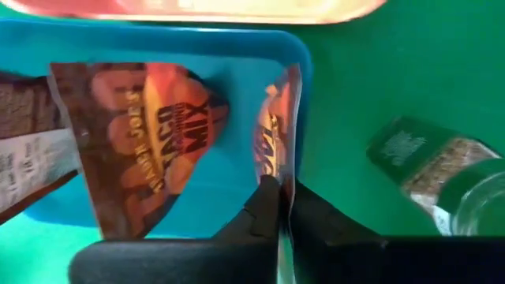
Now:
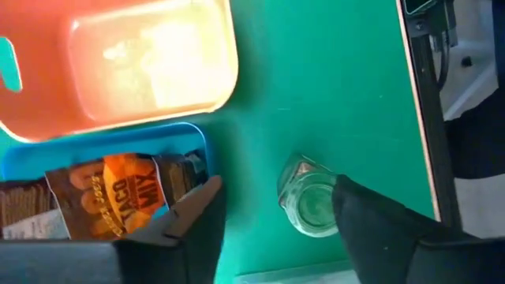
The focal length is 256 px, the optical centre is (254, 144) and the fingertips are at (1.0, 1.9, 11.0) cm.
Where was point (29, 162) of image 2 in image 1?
[23, 48]
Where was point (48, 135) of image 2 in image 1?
[59, 10]
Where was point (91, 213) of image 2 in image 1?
[123, 152]
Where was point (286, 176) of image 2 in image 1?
[410, 150]
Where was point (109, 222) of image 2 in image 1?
[146, 169]
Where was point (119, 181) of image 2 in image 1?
[165, 107]
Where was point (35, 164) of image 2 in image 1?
[32, 53]
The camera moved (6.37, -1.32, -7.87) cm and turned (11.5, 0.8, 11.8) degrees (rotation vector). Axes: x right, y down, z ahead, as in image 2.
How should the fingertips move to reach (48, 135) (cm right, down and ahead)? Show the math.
Match in image 1: (59, 10)
Lens distortion: small
With the camera's turn undone = (59, 10) rotated by (-11.5, -0.8, -11.8) degrees = (49, 108)
Disparity in y = 108 - 135 = -27 px
Pixels from centre = 108 - 144 = -36 px
Depth = (focal length * move down - pixels from centre * move ahead) / disparity = (256 * (-1.32) - (-36) * (-7.87)) / (-27) = (-337.92 - 283.32) / (-27) = -621.24 / (-27) = 23.0 cm
Right of the camera: about -18.8 cm
Down from the camera: about -0.8 cm
Offset = (right, down, depth) - fingertips = (-18.8, -0.8, 23.0) - (1.0, 1.9, 11.0) = (-19.8, -2.7, 12.0) cm
Between the fingers? no
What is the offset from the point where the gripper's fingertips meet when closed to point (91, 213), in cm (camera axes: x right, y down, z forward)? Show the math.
Match in image 1: (123, 152)
Lens distortion: small
With the camera's turn undone = (123, 152) rotated by (-11.5, -0.8, -11.8) degrees = (123, 233)
Disparity in x = 123 - 91 = 32 px
Pixels from centre = 123 - 254 = -131 px
Depth = (focal length * move right - pixels from centre * move ahead) / disparity = (256 * 6.37 - (-131) * (-7.87)) / 32 = (1630.72 - 1030.97) / 32 = 599.75 / 32 = 18.7 cm
Right of the camera = (x - centre x) * depth / focal length = (91 - 254) * 18.7 / 256 = -11.9 cm
Down from the camera = (y - centre y) * depth / focal length = (213 - 144) * 18.7 / 256 = 5.0 cm
Offset = (right, down, depth) - fingertips = (-11.9, 5.0, 18.7) - (1.0, 1.9, 11.0) = (-12.9, 3.1, 7.7) cm
Between the fingers? no
